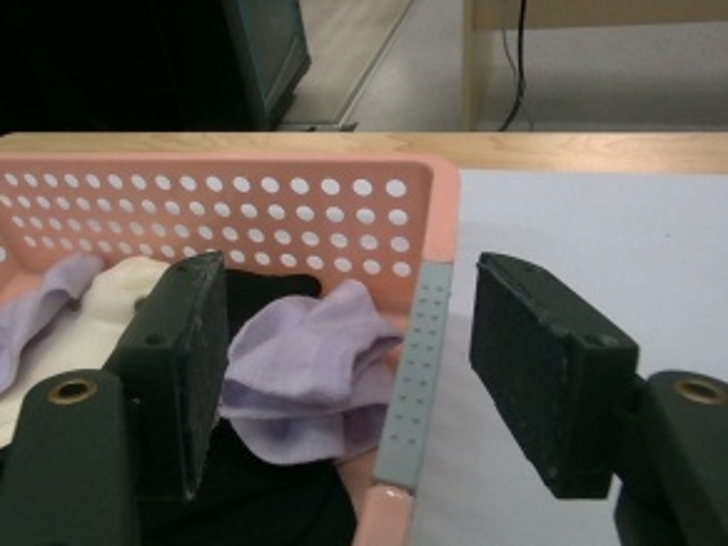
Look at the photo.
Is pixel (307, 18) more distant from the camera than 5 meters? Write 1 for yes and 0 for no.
0

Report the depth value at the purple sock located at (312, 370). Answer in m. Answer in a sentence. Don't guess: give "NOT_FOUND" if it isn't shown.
The purple sock located at (312, 370) sits about 0.202 meters away.

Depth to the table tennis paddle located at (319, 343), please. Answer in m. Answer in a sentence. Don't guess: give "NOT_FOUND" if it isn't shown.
NOT_FOUND

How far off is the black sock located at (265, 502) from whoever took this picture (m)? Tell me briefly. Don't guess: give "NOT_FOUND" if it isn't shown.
0.199 meters from the camera.

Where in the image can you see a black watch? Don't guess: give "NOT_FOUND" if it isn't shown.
NOT_FOUND

